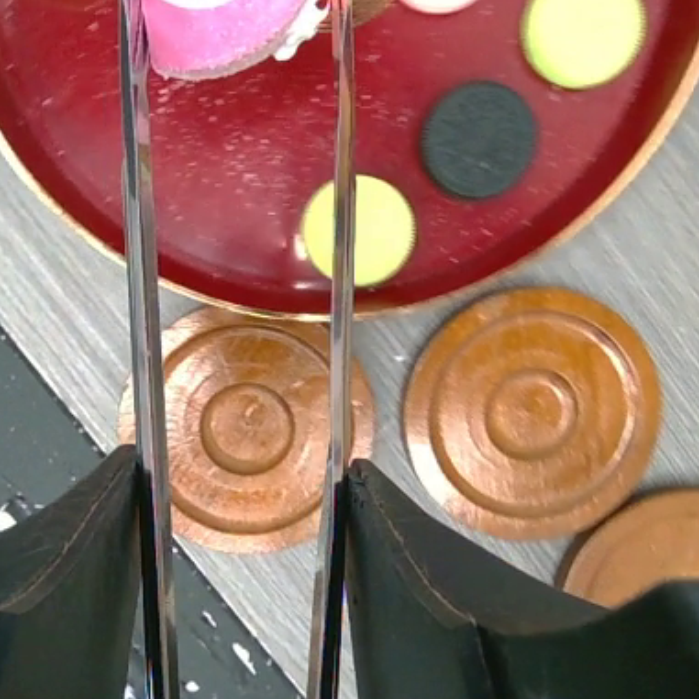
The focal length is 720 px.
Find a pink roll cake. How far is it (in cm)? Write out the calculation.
Location: (222, 4)
Opposite edges: (144, 11), (299, 11)
Size in pixels = 299 - 144 = 155 px
Actual size ~ 3.8 cm
Depth = focal length * actual size / size in pixels = 720 * 3.8 / 155 = 17.7 cm
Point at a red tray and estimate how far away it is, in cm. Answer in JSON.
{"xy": [246, 138], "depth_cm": 29.4}
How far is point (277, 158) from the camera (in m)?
0.29
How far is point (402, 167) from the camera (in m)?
0.29
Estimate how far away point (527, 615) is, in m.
0.07
